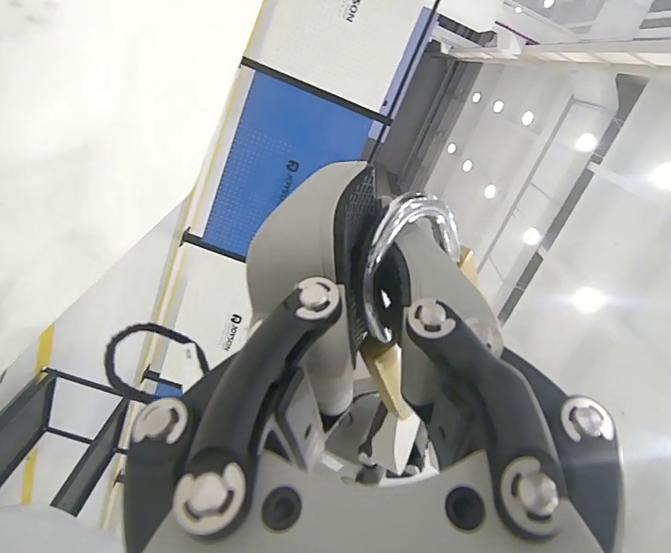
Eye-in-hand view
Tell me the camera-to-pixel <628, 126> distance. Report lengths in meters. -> Pixel <628, 126> lies at roughly 4.51 metres from the camera.
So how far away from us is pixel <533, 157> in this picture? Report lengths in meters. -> From where the picture was taken, pixel <533, 157> is about 5.84 metres away.
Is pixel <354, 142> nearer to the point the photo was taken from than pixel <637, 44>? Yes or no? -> Yes
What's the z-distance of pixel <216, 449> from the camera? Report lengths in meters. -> The depth of pixel <216, 449> is 0.07 metres.
